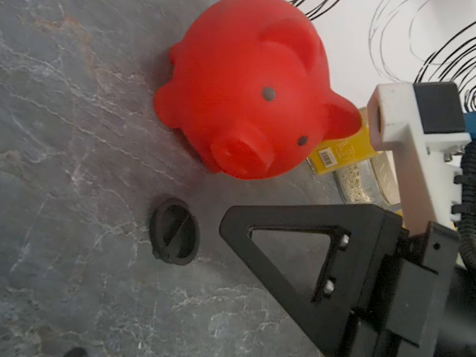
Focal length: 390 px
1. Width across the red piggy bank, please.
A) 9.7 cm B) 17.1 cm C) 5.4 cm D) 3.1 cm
A) 9.7 cm
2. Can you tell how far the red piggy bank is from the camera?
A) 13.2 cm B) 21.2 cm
B) 21.2 cm
